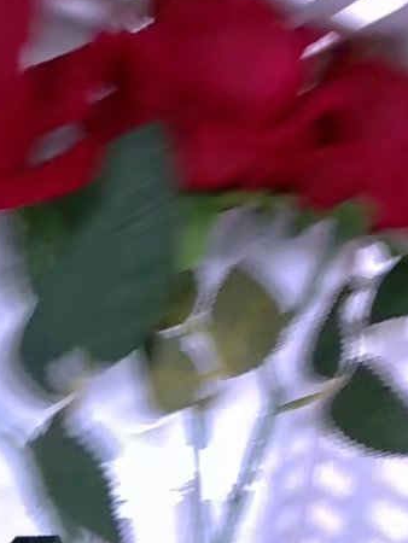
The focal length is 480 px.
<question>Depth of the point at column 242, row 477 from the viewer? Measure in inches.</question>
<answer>About 10.1 inches from the camera.</answer>
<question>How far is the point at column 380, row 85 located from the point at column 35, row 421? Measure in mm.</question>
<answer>Roughly 190 millimetres in a straight line.</answer>
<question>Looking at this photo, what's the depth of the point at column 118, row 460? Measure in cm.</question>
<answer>Close to 22.0 centimetres.</answer>
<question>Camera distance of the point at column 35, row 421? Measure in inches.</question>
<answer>Its depth is about 7.9 inches.</answer>
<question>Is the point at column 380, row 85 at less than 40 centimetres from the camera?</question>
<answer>yes</answer>
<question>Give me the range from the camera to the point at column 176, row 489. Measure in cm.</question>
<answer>Looks like 23.5 centimetres.</answer>
